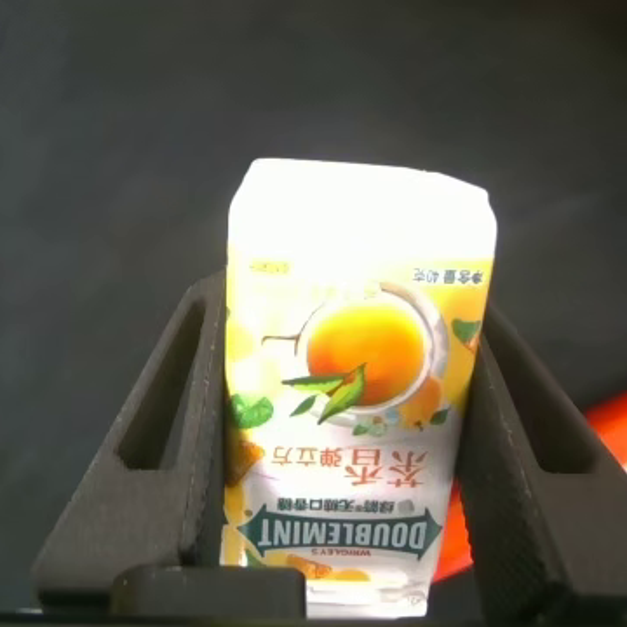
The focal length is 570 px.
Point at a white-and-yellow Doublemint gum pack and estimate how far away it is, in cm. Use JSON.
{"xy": [361, 241], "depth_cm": 8.3}
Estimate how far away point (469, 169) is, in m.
0.18
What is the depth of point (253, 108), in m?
0.17
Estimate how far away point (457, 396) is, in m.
0.09
